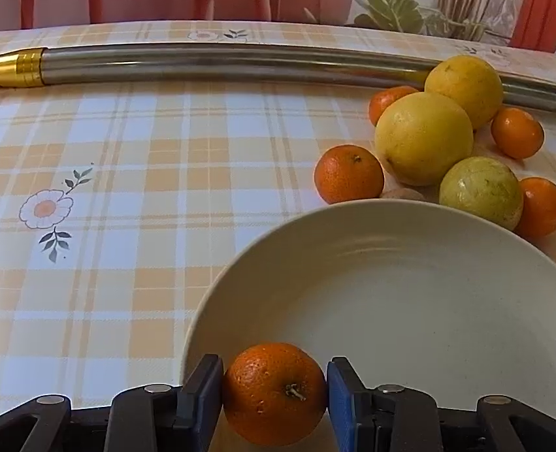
The spot at pixel x=212, y=68 lies at roughly 0.338 metres from the camera.
From the look of it, the spot at pixel x=7, y=147 is 0.281 metres from the camera.
In this image, the depth of the spot at pixel x=270, y=297 is roughly 0.203 metres.
Of the spot at pixel x=385, y=407 and the spot at pixel x=100, y=124, the one farther from the camera is the spot at pixel x=100, y=124.
The Euclidean distance from the spot at pixel x=7, y=147 to the spot at pixel x=270, y=297 measures 0.206 metres.
From where the picture was taken, the spot at pixel x=548, y=373 is about 0.196 metres away.
The spot at pixel x=212, y=68 and the spot at pixel x=100, y=124 sit about 0.090 metres from each other.
The spot at pixel x=536, y=324 has a depth from the camera of 0.210 metres.
